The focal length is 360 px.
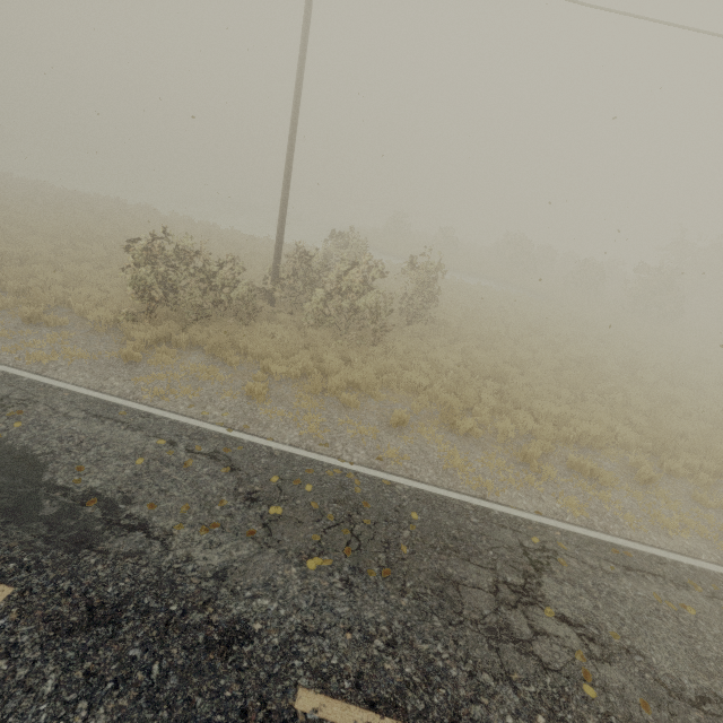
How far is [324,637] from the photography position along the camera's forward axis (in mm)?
4320

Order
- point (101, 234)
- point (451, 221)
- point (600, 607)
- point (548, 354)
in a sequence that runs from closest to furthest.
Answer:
point (600, 607) < point (548, 354) < point (101, 234) < point (451, 221)

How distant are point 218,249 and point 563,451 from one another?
19572mm

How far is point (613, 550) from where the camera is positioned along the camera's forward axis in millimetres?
6359

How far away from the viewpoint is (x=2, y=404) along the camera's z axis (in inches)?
268

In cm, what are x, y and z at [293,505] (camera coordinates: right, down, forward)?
(-113, 237, 595)

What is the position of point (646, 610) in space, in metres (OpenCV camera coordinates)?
(4.28, 3.74, 5.42)

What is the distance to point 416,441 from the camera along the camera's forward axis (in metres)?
8.41

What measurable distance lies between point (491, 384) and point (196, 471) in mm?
8573

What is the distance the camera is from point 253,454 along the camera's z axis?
6859 mm

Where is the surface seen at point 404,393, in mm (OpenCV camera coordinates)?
(1228, 909, 10203)

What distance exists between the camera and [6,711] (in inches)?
132

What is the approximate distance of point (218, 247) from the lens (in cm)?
2056

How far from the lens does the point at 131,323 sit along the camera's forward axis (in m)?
10.7

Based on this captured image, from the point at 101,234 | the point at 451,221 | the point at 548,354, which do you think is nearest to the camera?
the point at 548,354

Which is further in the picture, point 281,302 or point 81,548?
point 281,302

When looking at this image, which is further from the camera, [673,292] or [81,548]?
[673,292]

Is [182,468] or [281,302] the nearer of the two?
[182,468]

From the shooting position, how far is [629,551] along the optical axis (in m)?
6.43

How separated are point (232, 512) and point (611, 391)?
12.5 metres

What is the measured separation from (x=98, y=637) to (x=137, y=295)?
9401 millimetres
